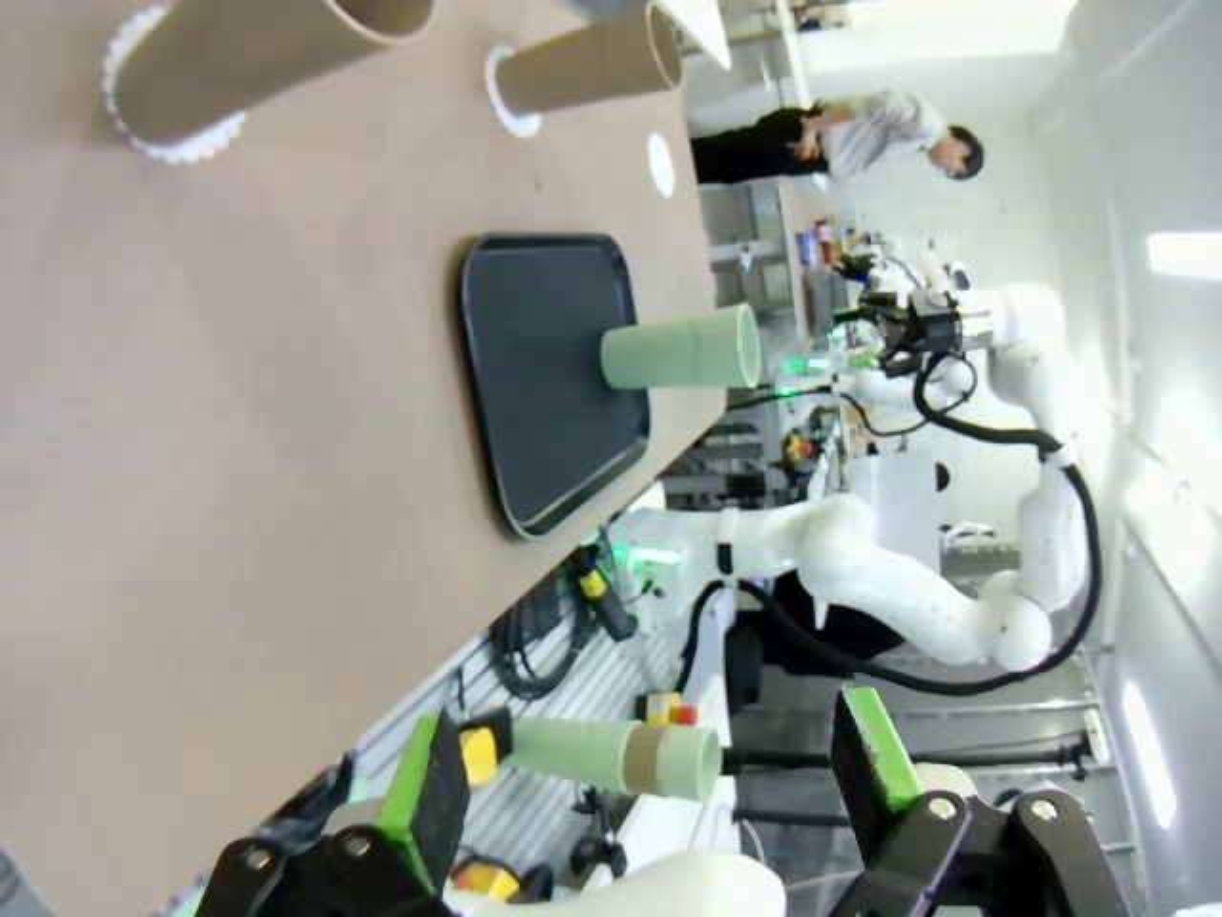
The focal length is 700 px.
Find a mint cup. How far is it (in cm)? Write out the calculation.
Pixel: (680, 352)
Edge pixels: (602, 370), (760, 344)
Span in pixels = √((760 - 602)² + (370 - 344)²) = 160 px
Actual span ≈ 17.4 cm
Depth = focal length · actual span / span in pixels = 700 · 17.4 / 160 = 76.1 cm
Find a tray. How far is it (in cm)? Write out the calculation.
Pixel: (545, 383)
Edge pixels: (533, 233), (578, 507)
Span in pixels = √((578 - 533)² + (507 - 233)²) = 278 px
Actual span ≈ 26.4 cm
Depth = focal length · actual span / span in pixels = 700 · 26.4 / 278 = 66.5 cm
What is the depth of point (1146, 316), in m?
2.978
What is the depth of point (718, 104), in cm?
365.5
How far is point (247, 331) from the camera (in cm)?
34.7
